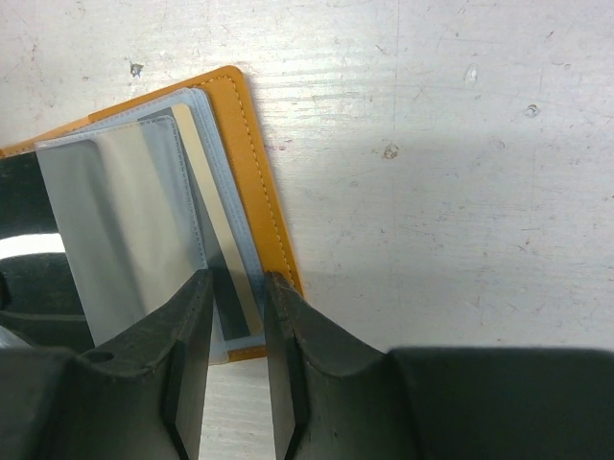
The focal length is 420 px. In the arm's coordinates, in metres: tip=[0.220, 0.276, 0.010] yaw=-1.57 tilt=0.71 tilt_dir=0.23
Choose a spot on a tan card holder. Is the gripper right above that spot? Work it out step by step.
Tan card holder: at (260, 172)
Where the gripper would land: (238, 278)
Gap right in the image ≈ 0.007 m
Gap up in the image ≈ 0.038 m
Image right, in the arm's axes = (cos(yaw), sin(yaw)) = (cos(-1.57), sin(-1.57)) = (0.001, -1.000)
Image up, in the arm's axes = (-sin(yaw), cos(yaw)) = (1.000, 0.001)
Move = gap right × image right + gap up × image up = 0.007 × (0.001, -1.000) + 0.038 × (1.000, 0.001) = (0.038, -0.007) m
Target = tip + move = (0.220, 0.276) + (0.038, -0.007) = (0.258, 0.269) m
Distance to move = √(0.038² + (-0.007)²) = 0.039 m
Lined up (within 0.02 m)? 0.039 ≥ 0.02, so no
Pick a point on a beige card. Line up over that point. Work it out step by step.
Beige card: at (216, 206)
Where the gripper would land: (238, 278)
Gap right in the image ≈ -0.008 m
Gap up in the image ≈ 0.026 m
Image right, in the arm's axes = (cos(yaw), sin(yaw)) = (cos(-1.57), sin(-1.57)) = (0.001, -1.000)
Image up, in the arm's axes = (-sin(yaw), cos(yaw)) = (1.000, 0.001)
Move = gap right × image right + gap up × image up = -0.008 × (0.001, -1.000) + 0.026 × (1.000, 0.001) = (0.026, 0.008) m
Target = tip + move = (0.220, 0.276) + (0.026, 0.008) = (0.246, 0.284) m
Distance to move = √(0.026² + 0.008²) = 0.027 m
Lined up before moving (within 0.02 m)? 0.027 ≥ 0.02, so no
